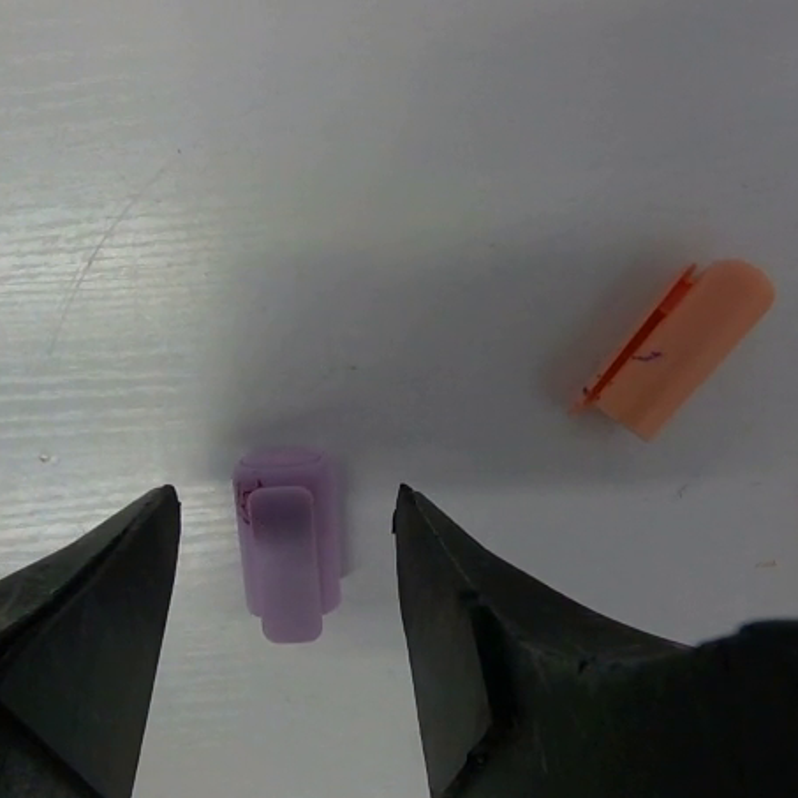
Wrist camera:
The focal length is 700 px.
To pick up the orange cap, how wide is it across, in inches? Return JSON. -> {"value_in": 0.7}
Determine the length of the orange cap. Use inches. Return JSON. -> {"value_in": 1.6}
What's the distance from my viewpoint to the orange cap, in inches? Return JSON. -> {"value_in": 5.5}
